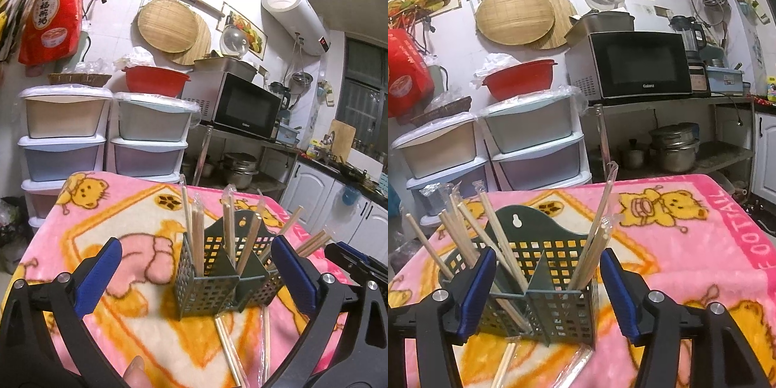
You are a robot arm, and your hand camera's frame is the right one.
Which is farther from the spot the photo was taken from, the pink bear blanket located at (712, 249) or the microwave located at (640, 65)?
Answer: Of the pink bear blanket located at (712, 249) and the microwave located at (640, 65), the one with the larger depth is the microwave.
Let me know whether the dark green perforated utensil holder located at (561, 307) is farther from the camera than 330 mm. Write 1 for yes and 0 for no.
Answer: 0
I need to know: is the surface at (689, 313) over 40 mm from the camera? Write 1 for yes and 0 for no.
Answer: 1
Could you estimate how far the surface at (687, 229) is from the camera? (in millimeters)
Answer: The surface at (687, 229) is at a depth of 401 mm.
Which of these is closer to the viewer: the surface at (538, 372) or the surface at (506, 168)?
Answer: In the comparison between the surface at (538, 372) and the surface at (506, 168), the closer to the camera is the surface at (538, 372).
